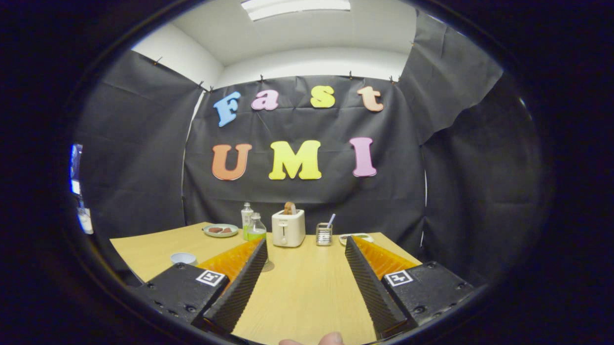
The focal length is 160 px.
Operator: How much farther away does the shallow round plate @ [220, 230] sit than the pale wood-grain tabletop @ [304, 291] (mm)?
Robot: 388
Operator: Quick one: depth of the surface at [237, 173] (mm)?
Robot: 960
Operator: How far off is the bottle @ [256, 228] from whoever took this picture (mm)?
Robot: 469
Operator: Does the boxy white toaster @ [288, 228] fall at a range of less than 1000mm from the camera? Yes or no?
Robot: yes
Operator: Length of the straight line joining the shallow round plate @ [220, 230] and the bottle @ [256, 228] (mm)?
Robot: 352
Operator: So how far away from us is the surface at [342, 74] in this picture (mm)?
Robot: 1142
